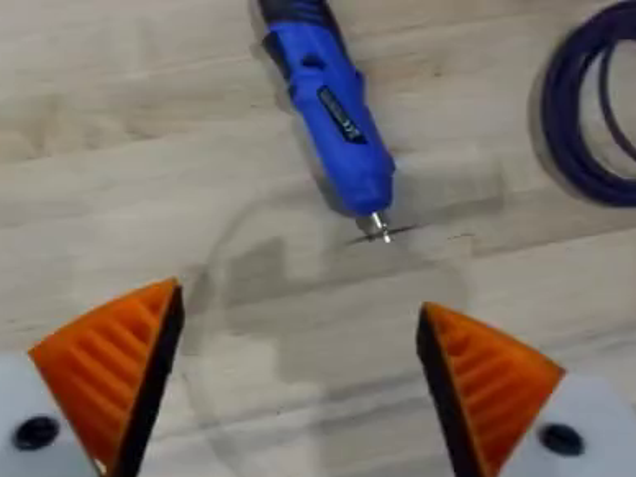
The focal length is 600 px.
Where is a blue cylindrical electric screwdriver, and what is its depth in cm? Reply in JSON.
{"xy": [304, 43], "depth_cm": 42.3}
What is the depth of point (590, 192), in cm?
46.6
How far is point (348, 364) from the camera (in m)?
0.468
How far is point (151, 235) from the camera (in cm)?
45.5
